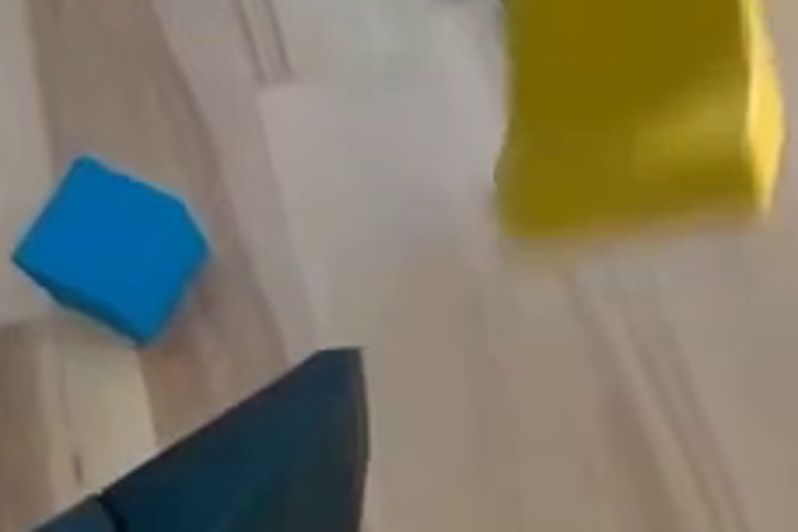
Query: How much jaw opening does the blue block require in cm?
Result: 3.8 centimetres
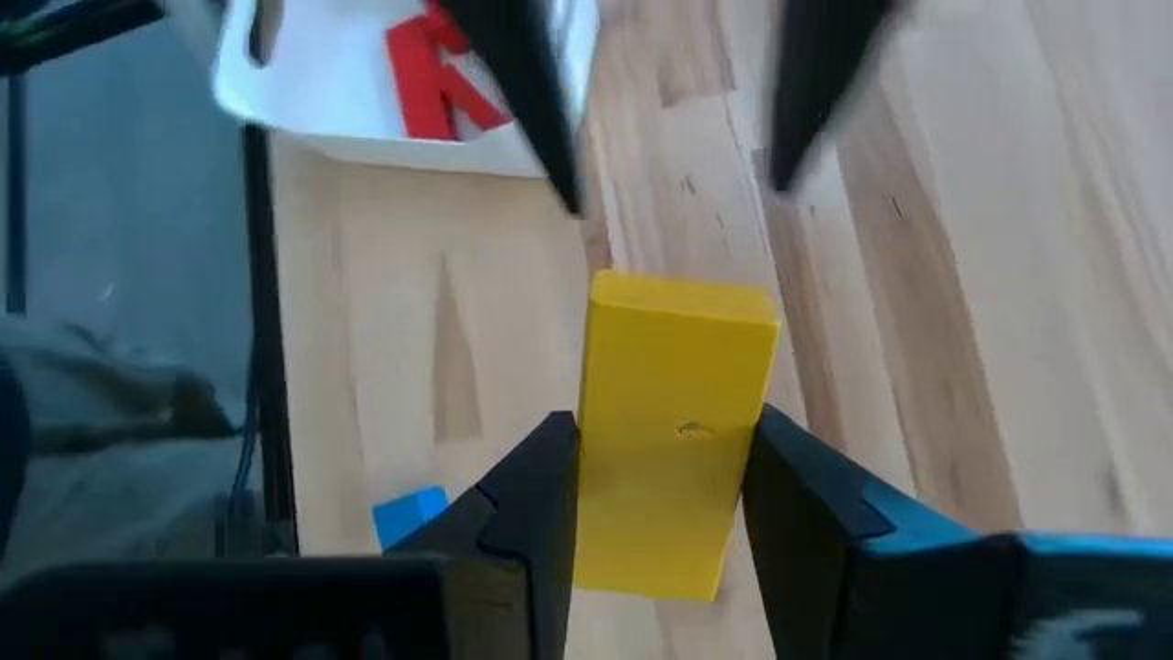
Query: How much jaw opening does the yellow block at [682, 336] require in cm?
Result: 2.7 centimetres
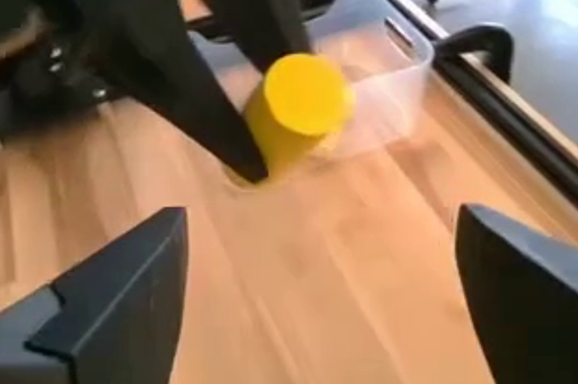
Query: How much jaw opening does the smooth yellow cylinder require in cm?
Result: 3.8 centimetres
